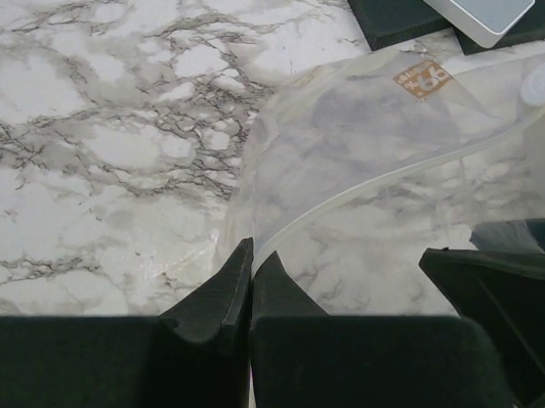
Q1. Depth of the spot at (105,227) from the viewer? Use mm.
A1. It's roughly 399 mm from the lens.

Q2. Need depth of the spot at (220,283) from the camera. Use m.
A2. Around 0.100 m.

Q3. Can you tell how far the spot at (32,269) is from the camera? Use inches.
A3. The spot at (32,269) sits about 15.3 in away.

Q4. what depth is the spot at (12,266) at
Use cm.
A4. The depth is 39.0 cm.

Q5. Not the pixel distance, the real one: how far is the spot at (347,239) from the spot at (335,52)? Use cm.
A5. Straight line: 21.2 cm.

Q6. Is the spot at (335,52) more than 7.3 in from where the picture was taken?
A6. yes

